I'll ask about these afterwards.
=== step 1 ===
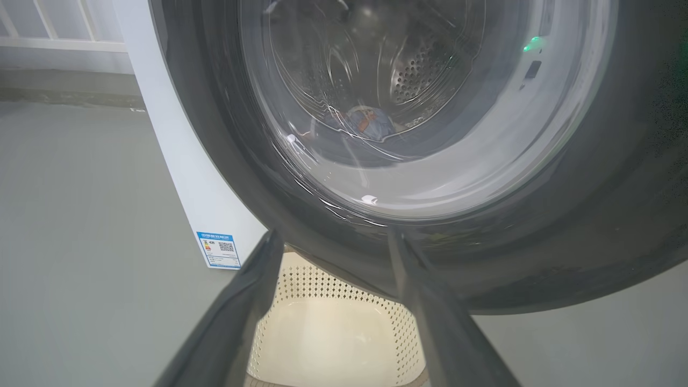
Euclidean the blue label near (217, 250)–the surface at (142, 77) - 31.6 cm
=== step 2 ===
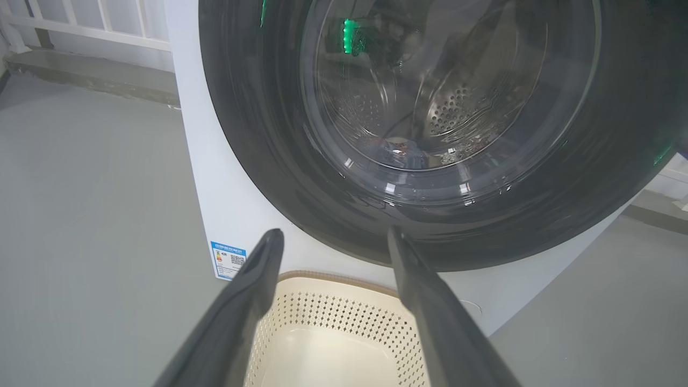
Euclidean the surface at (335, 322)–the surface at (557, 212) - 39.2 cm
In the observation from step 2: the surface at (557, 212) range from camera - 28.8 cm
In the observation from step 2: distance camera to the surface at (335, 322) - 48.6 cm
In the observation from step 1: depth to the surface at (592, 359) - 47.3 cm
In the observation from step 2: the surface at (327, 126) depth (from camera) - 32.5 cm
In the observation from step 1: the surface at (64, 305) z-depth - 45.1 cm
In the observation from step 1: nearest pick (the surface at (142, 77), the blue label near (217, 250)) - the surface at (142, 77)
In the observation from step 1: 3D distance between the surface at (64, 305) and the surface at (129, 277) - 10.9 cm
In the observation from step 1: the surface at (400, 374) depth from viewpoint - 42.2 cm
